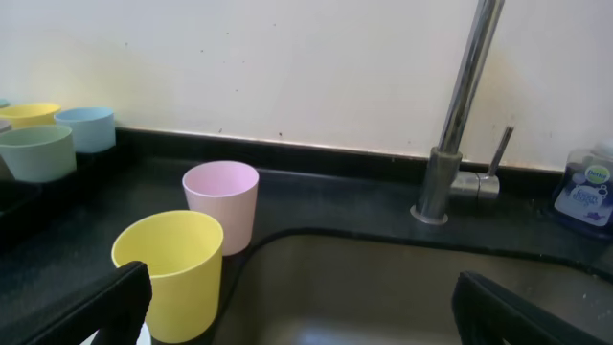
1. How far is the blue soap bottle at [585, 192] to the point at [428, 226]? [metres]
Somewhere around 0.22m.
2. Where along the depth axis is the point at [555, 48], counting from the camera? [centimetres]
About 42cm.
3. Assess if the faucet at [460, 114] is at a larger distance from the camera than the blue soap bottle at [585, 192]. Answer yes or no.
no
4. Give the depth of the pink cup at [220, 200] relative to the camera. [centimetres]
The depth is 29cm.
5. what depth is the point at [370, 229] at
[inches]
Close to 15in.
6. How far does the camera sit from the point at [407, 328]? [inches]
It's about 11in away.
